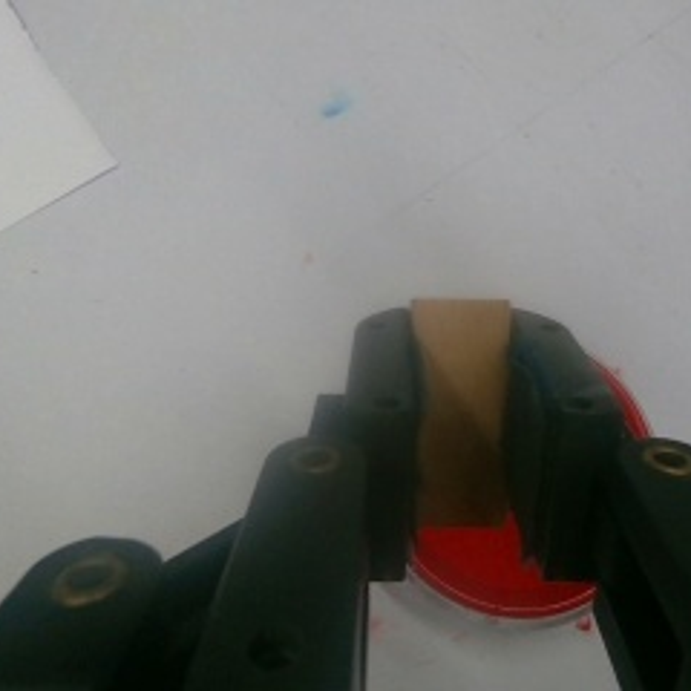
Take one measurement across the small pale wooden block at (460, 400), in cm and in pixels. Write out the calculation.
Physical size ≈ 3.5 cm
Edge pixels: (460, 300), (460, 525)
Apparent size = 525 - 300 = 225 px
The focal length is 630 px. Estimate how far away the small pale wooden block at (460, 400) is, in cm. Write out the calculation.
Distance from the camera = focal length × physical size / apparent size = 630 × 3.5 / 225 = 9.8 cm
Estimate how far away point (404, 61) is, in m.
0.228
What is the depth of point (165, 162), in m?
0.207
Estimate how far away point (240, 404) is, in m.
0.180
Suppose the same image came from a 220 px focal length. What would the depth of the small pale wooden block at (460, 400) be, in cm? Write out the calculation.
Distance from the camera = focal length × physical size / apparent size = 220 × 3.5 / 225 = 3.4 cm
